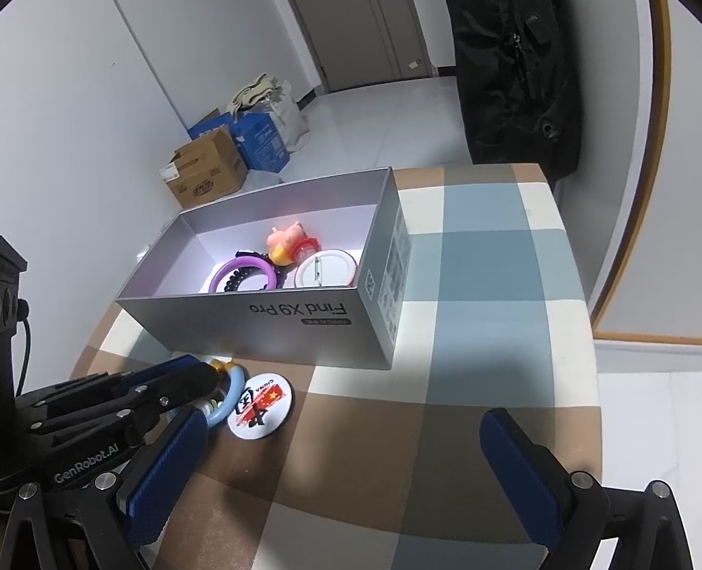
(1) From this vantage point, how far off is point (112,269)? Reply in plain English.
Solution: Point (112,269) sits 91.2 centimetres from the camera.
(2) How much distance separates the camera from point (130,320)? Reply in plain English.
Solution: Point (130,320) is at a depth of 27.2 centimetres.
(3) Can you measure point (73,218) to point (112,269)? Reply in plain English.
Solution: The actual distance between point (73,218) and point (112,269) is close to 24.0 centimetres.
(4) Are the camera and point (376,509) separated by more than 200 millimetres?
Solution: nope
